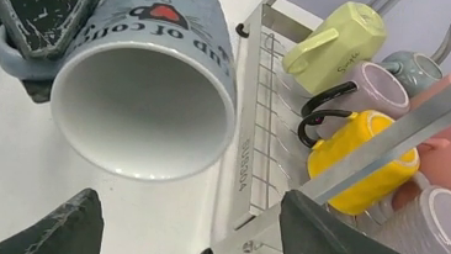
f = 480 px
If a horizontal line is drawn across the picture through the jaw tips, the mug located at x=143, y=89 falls above it.
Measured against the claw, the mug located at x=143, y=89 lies left.
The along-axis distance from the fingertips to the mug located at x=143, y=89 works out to 6.5 cm.
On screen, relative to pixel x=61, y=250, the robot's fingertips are higher.
